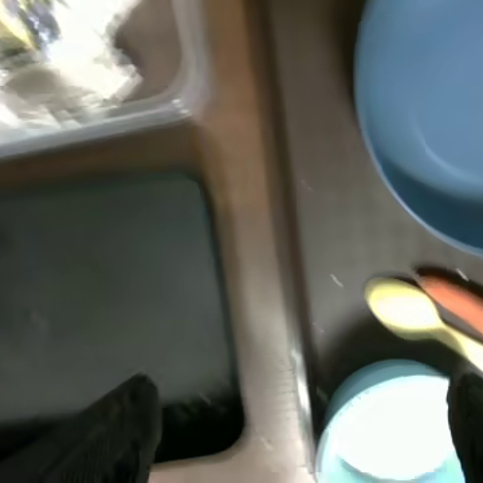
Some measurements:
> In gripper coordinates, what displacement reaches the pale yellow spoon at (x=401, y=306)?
7.0 cm to the right / 9.7 cm down / 17.7 cm forward
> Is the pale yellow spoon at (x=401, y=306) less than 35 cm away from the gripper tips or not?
Yes
